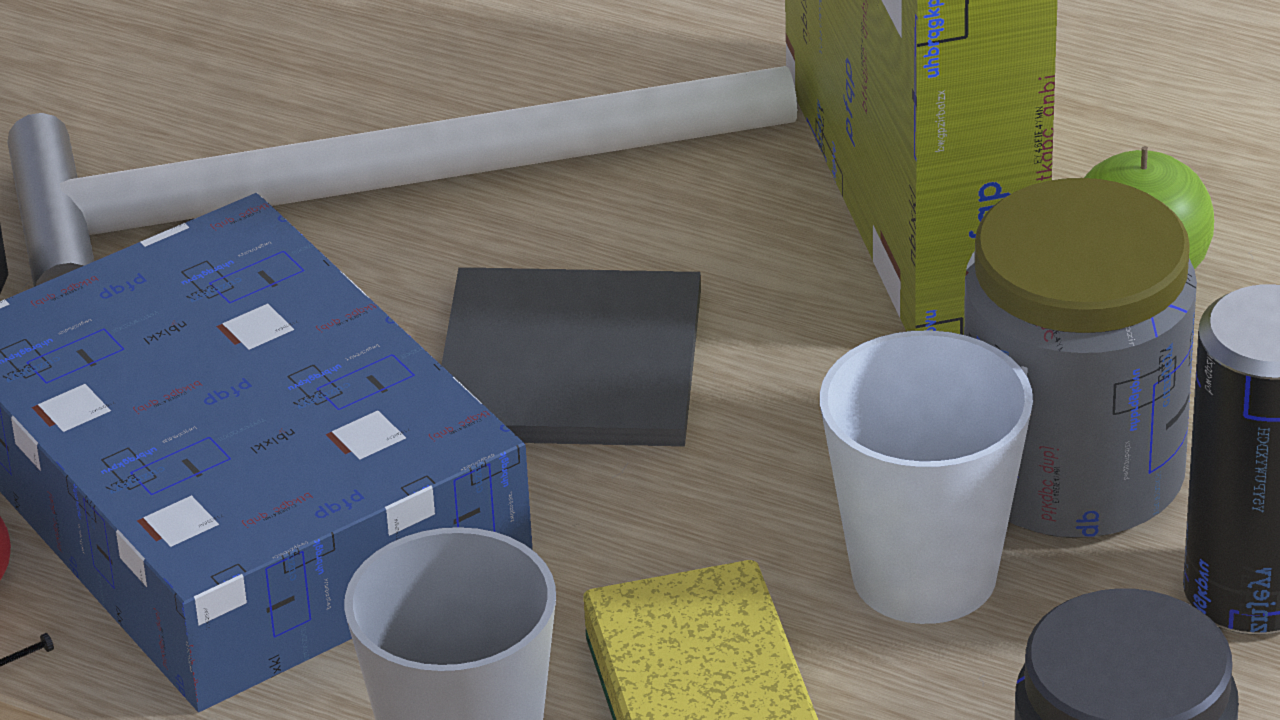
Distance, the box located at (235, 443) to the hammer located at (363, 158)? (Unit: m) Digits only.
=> 0.2
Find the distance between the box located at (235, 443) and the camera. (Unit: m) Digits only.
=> 1.6
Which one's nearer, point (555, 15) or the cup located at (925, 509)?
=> cup located at (925, 509)
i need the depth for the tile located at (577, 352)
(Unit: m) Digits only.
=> 1.8
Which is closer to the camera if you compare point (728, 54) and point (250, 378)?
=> point (250, 378)
